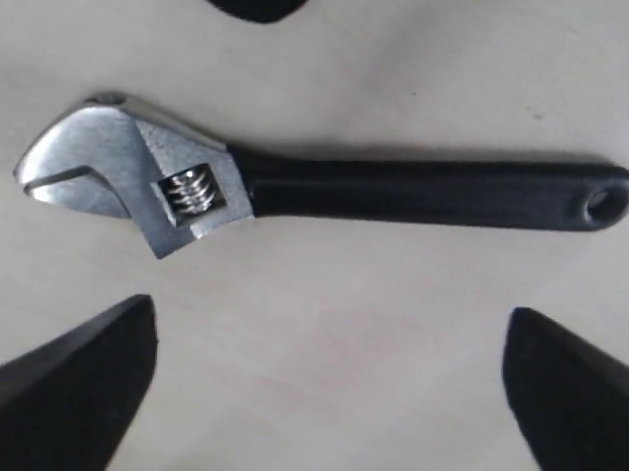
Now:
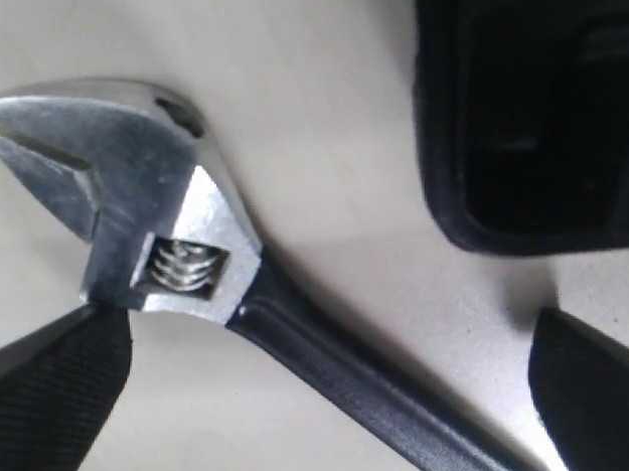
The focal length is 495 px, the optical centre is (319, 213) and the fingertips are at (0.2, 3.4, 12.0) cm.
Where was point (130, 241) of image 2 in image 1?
[147, 197]
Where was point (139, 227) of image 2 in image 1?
[143, 185]
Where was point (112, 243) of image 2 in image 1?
[140, 207]
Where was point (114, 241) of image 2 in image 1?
[139, 204]
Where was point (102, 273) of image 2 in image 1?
[152, 231]
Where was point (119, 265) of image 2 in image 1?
[156, 218]
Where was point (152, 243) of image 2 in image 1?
[160, 189]
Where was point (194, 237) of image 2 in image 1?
[179, 166]
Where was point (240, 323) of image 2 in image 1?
[261, 207]
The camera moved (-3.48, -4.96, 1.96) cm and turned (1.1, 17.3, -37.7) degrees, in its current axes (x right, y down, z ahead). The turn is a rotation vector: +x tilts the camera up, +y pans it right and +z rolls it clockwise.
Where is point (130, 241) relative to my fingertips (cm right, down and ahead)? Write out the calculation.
Match in image 1: (147, 197)
Lens distortion: small
Without the rotation = (147, 197) rotated by (-1.1, -17.3, 37.7) degrees = (20, 34)
Parallax in y = 34 - 241 = -207 px
Pixels from centre = 34 - 213 = -179 px
Depth = (focal length × move down - pixels from centre × move ahead) / parallax = (495 × (-4.96) - (-179) × 1.96) / (-207) = (-2455.2 - (-350.84)) / (-207) = -2104.36 / (-207) = 10.2 cm
Right of the camera = (x - centre x) × depth / focal length = (130 - 319) × 10.2 / 495 = -3.9 cm
Down from the camera = (y - centre y) × depth / focal length = (241 - 213) × 10.2 / 495 = 0.6 cm
From the fingertips = (right, down, depth) - fingertips = (-3.9, 0.6, 10.2) - (0.2, 3.4, 12.0) = (-4.1, -2.8, -1.8) cm
Between the fingers? no
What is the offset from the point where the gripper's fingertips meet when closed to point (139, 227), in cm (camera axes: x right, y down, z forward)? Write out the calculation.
Match in image 1: (143, 185)
Lens distortion: small
Without the rotation = (143, 185) rotated by (-1.1, -17.3, 37.7) degrees = (25, 20)
Parallax in y = 20 - 227 = -207 px
Pixels from centre = 20 - 213 = -193 px
Depth = (focal length × move down - pixels from centre × move ahead) / parallax = (495 × (-4.96) - (-193) × 1.96) / (-207) = (-2455.2 - (-378.28)) / (-207) = -2076.92 / (-207) = 10.0 cm
Right of the camera = (x - centre x) × depth / focal length = (139 - 319) × 10.0 / 495 = -3.6 cm
Down from the camera = (y - centre y) × depth / focal length = (227 - 213) × 10.0 / 495 = 0.3 cm
From the fingertips = (right, down, depth) - fingertips = (-3.6, 0.3, 10.0) - (0.2, 3.4, 12.0) = (-3.8, -3.1, -2.0) cm
Between the fingers? no
